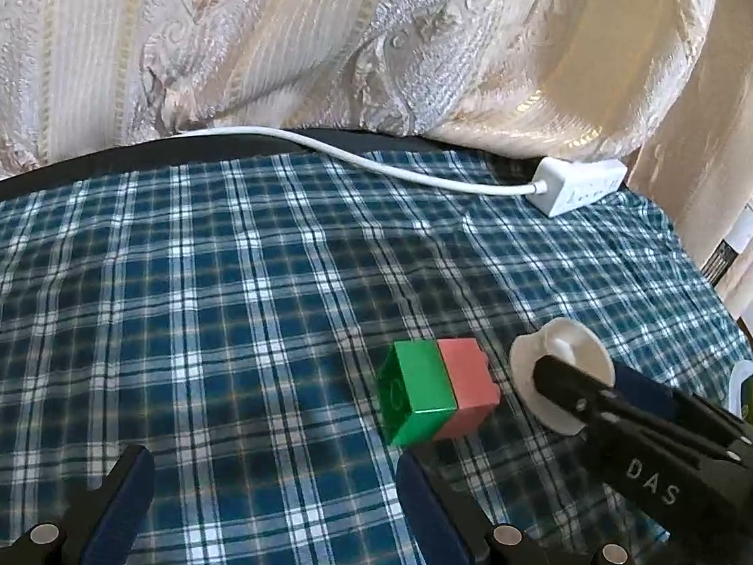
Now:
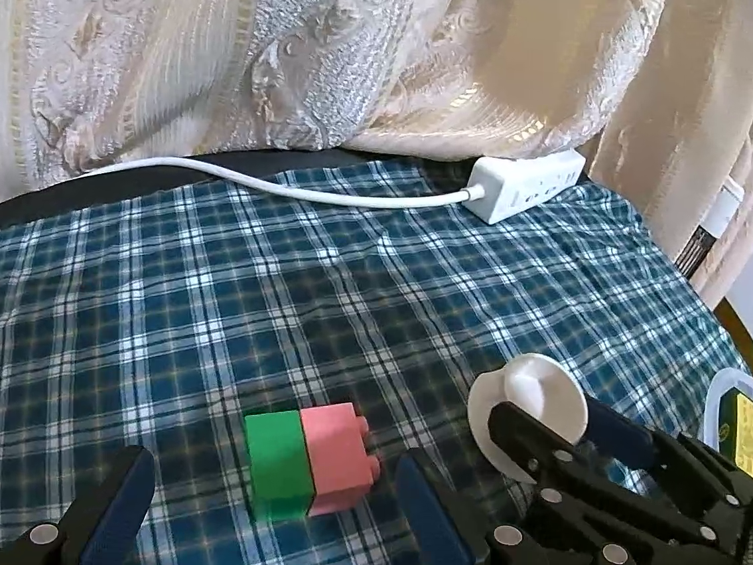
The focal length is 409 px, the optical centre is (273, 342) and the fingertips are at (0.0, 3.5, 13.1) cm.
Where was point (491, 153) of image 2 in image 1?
[554, 154]
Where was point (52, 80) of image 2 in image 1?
[166, 38]
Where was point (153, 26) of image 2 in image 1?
[268, 3]
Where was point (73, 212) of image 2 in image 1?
[170, 168]
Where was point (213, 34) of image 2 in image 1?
[335, 19]
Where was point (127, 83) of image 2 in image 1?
[237, 52]
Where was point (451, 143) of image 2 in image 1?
[518, 142]
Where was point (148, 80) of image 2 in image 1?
[263, 51]
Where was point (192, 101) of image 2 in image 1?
[297, 77]
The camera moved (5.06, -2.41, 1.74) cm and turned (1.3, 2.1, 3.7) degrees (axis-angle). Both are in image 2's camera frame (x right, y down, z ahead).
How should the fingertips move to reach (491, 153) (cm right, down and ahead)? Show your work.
Match in image 1: (554, 154)
Lens distortion: too large to triangulate
Depth by eye ≈ 24.6 cm
Right of the camera ≈ 16.1 cm
Down from the camera ≈ -13.9 cm
From the fingertips = (right, down, depth) - fingertips = (16.1, -13.9, 24.6) - (0.0, 3.5, 13.1) = (16.1, -17.4, 11.5) cm
Would closing now pinch that exact spot? no
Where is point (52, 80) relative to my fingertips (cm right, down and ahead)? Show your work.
Match in image 1: (166, 38)
Lens distortion: too large to triangulate
Depth by eye ≈ 20.3 cm
Right of the camera ≈ -14.9 cm
Down from the camera ≈ -17.6 cm
From the fingertips = (right, down, depth) - fingertips = (-14.9, -17.6, 20.3) - (0.0, 3.5, 13.1) = (-14.9, -21.1, 7.2) cm
Would closing now pinch that exact spot? no
